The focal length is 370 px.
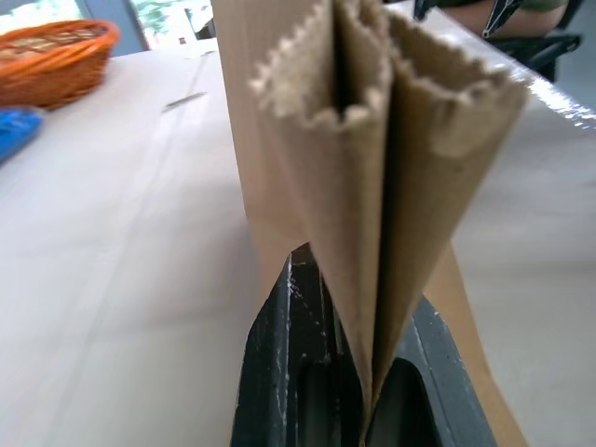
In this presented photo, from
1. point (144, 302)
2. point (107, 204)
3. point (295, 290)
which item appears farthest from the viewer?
point (107, 204)

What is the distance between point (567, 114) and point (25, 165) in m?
0.493

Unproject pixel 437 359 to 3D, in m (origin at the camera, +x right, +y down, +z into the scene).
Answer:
(0.023, 0.022, 0.061)

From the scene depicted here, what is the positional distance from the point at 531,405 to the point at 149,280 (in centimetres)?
20.1

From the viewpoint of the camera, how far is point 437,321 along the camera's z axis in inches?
2.67

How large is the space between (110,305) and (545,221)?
0.256 metres

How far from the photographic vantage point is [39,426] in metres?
0.166

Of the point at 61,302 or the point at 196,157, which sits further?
the point at 196,157

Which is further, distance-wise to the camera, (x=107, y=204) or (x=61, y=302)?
(x=107, y=204)

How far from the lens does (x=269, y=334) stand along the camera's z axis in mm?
62

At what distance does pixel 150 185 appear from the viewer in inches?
11.97

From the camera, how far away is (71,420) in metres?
0.166

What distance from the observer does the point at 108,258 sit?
24.5 centimetres

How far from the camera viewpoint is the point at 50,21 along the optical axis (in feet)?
1.908

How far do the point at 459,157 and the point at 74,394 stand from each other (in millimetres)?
201

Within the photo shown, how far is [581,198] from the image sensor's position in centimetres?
22.1

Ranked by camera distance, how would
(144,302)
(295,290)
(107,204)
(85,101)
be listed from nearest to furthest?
(295,290) < (144,302) < (107,204) < (85,101)

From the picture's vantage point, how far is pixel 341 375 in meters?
0.060

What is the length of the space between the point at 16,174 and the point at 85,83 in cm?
21.3

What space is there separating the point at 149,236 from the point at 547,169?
273mm

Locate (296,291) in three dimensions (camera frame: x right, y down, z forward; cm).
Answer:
(0.0, 1.2, 6.7)

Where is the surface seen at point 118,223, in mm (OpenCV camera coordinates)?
(-133, -1, 272)

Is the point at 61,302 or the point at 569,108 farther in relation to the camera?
the point at 569,108
